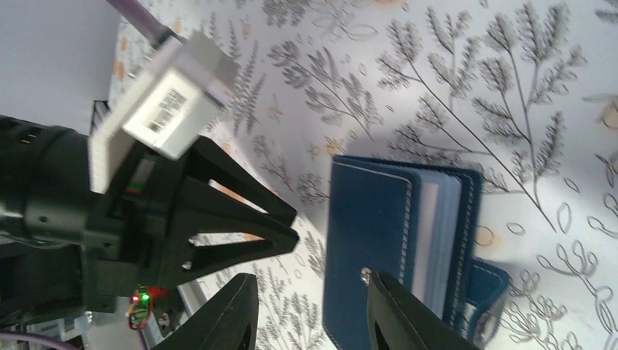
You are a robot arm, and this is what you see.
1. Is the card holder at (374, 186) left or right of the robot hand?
right
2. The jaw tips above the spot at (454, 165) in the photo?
no
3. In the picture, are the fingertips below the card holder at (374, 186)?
yes
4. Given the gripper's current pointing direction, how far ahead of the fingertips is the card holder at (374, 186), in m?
0.052
